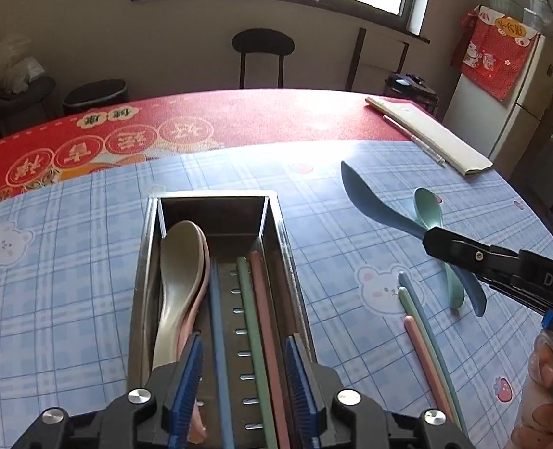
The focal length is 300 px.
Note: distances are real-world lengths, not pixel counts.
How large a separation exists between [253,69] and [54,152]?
102.5cm

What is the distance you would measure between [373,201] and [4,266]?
0.31 metres

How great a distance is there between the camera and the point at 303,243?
254mm

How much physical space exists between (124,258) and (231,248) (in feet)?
0.28

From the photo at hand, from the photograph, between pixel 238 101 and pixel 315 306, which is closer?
pixel 315 306

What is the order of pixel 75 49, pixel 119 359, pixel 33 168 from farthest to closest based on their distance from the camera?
pixel 75 49 → pixel 33 168 → pixel 119 359

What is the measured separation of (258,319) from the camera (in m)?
0.19

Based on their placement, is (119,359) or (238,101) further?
(238,101)

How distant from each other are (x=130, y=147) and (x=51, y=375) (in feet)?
0.90

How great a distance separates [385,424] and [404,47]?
6.026ft

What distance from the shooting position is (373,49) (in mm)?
1320

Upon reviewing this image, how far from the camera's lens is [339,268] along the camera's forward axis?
24.1 cm

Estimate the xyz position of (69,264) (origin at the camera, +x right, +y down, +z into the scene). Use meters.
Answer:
(-0.167, 0.028, 0.196)

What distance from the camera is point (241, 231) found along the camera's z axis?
239mm

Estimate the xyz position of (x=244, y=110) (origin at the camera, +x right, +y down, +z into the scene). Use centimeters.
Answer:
(-4.6, -17.8, 43.6)

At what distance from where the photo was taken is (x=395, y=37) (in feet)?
4.29

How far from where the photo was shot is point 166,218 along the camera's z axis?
0.22 metres

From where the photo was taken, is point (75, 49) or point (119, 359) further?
point (75, 49)

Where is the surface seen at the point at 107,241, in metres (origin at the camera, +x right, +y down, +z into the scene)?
(-0.140, 0.011, 0.219)

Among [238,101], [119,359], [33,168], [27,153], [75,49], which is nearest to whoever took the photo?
[119,359]

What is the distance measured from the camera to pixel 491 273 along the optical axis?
0.13 meters

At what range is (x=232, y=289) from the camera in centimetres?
20.8

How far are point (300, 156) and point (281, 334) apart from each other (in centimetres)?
23.5
